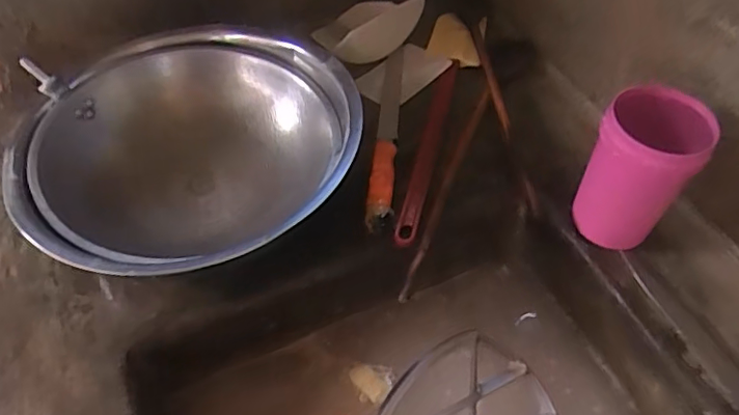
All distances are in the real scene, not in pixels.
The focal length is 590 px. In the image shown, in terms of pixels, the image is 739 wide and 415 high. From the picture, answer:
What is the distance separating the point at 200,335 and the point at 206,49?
31.9 cm

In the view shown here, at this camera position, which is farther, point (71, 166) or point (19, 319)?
point (71, 166)

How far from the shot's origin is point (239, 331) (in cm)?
57.3

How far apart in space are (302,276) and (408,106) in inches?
10.13

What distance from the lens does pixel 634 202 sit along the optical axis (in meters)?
0.528

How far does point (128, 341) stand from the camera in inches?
20.30

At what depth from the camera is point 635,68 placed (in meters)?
0.612

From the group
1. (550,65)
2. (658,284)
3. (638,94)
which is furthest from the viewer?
(550,65)

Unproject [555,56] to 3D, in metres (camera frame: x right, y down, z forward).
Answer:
(0.229, -0.186, 0.723)

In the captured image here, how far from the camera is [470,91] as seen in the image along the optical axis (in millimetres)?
708

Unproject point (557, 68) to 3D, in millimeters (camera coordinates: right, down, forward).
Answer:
(231, -170, 718)

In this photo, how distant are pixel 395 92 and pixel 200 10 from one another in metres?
0.285

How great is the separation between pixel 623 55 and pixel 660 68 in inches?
2.01

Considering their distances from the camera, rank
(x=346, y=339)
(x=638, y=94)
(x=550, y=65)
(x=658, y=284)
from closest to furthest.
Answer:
(x=638, y=94) → (x=658, y=284) → (x=346, y=339) → (x=550, y=65)

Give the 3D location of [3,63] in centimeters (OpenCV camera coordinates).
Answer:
(-41.9, -16.5, 67.2)

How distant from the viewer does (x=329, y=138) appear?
0.603 metres

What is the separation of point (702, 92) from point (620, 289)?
202 mm

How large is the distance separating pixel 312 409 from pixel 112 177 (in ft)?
1.044

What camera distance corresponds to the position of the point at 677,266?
1.828ft

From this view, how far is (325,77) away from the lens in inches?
23.57

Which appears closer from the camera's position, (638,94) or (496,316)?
(638,94)

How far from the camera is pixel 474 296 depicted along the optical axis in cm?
66.1
